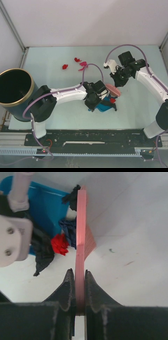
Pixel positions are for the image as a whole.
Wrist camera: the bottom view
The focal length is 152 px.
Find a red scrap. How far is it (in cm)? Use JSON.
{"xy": [59, 243], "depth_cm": 27.8}
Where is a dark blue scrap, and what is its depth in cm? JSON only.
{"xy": [69, 229], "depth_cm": 26.5}
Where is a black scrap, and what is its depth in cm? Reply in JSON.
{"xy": [41, 256], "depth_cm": 28.7}
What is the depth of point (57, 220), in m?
0.27
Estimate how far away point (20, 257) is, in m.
0.14
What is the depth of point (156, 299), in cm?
33.7
